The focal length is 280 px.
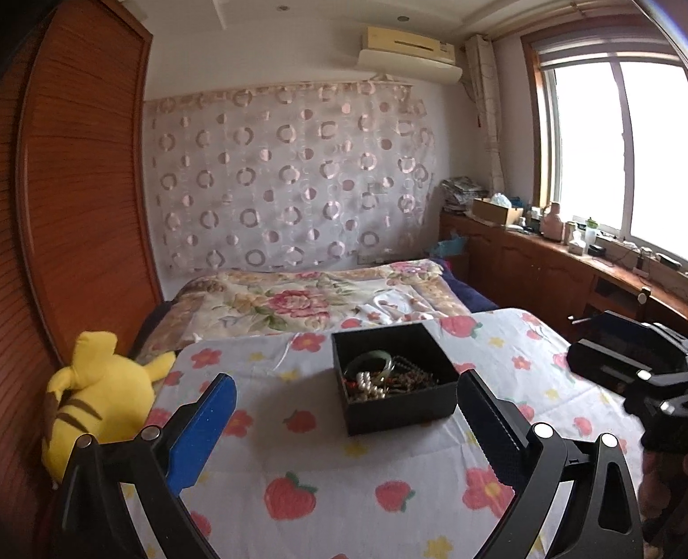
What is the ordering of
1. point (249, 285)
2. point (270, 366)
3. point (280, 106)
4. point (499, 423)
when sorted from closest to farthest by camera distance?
1. point (499, 423)
2. point (270, 366)
3. point (249, 285)
4. point (280, 106)

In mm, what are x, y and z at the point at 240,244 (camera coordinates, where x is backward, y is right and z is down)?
(-2040, -809, -283)

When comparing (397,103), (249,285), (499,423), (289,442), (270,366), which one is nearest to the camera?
(499,423)

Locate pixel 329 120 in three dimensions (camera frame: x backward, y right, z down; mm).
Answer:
(-1848, -113, -1222)

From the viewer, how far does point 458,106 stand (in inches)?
77.36

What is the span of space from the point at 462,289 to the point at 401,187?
1180 millimetres

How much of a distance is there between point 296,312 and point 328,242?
1.19 meters

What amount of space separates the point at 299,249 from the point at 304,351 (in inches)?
71.44

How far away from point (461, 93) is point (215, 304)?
8.459 feet

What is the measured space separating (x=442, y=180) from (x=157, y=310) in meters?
2.29

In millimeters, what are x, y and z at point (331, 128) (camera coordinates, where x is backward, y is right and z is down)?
(-1875, -96, -1160)

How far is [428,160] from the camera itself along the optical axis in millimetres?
2086

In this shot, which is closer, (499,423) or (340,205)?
(499,423)

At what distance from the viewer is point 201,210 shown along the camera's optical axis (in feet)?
6.16

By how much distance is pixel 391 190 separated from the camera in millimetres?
2120

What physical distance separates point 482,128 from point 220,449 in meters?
2.52

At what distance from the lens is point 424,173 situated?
2.12 m

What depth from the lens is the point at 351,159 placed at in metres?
1.99

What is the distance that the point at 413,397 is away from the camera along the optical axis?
0.813 feet

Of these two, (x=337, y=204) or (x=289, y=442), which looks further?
(x=337, y=204)

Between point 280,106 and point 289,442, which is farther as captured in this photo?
point 280,106

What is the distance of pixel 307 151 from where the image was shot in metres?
1.91

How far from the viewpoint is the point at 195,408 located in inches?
3.07
